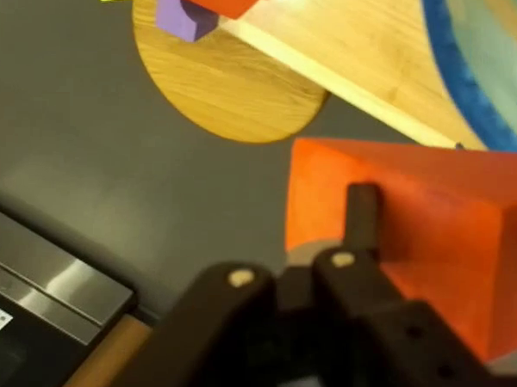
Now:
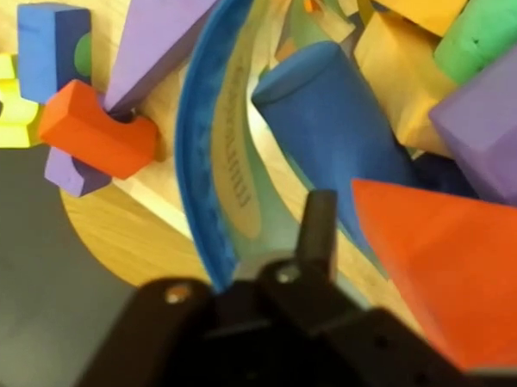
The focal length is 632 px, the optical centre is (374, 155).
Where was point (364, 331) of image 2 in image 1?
on the gripper
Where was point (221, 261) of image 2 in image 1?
[449, 47]
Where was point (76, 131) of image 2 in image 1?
out of view
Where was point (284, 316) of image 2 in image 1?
on the gripper
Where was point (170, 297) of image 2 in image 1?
on the gripper
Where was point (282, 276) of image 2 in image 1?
on the gripper
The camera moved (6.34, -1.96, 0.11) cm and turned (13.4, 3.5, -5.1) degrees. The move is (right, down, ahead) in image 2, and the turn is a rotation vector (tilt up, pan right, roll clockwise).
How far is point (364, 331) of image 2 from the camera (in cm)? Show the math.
Same point in image 1: it moves with the camera, so can't triangulate
Depth: about 9.3 cm
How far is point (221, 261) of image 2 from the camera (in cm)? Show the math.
Same point in image 1: (449, 47)
Lens distortion: small
With the camera's turn undone = (449, 47) rotated by (-13.4, -3.5, 5.1) degrees = (412, 201)
Parallax in x = 412 - 221 = 191 px
Pixels from centre = 412 - 374 = 38 px
Depth = (focal length * move right - pixels from centre * move ahead) / parallax = (632 * 6.34 - 38 * 0.11) / 191 = (4006.88 - 4.18) / 191 = 4002.7 / 191 = 21.0 cm
